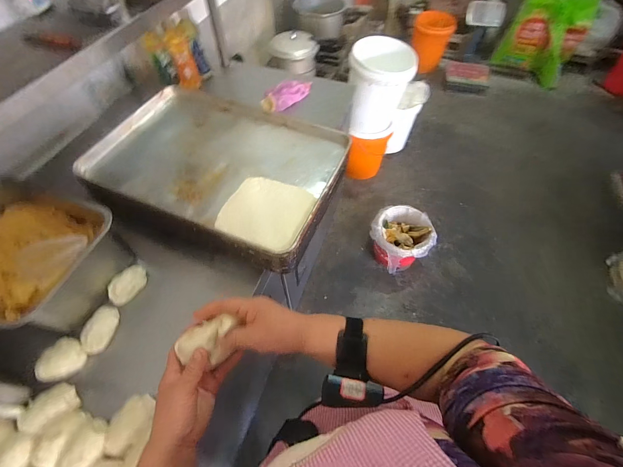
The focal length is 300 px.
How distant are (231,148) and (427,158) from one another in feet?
5.26

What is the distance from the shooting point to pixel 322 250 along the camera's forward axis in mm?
1624

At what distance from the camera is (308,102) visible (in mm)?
1183

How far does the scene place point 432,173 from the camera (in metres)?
1.94

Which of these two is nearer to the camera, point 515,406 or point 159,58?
point 515,406

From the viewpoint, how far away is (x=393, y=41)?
4.363ft

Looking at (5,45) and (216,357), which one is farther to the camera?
(5,45)

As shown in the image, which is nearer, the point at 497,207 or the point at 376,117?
the point at 376,117

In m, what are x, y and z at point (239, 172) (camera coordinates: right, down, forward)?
(-0.180, -0.154, 0.741)

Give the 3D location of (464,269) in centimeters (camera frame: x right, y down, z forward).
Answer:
(81.9, 19.4, 157.8)

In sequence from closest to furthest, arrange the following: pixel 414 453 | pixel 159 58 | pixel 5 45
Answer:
pixel 414 453 < pixel 5 45 < pixel 159 58

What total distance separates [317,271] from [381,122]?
0.88m

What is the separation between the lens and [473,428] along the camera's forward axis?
0.824 feet

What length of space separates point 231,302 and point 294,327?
8.6 cm

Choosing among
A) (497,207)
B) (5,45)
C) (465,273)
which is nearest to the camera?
(5,45)

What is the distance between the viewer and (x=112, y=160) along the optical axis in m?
0.78

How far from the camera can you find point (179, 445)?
1.082 feet

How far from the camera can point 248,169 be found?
0.75 m

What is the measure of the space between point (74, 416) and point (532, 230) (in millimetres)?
2241

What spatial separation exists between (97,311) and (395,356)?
0.62 meters

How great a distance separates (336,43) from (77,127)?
1716 mm

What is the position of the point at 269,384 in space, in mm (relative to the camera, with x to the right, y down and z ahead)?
(-164, 598, 1165)

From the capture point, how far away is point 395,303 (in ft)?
4.87
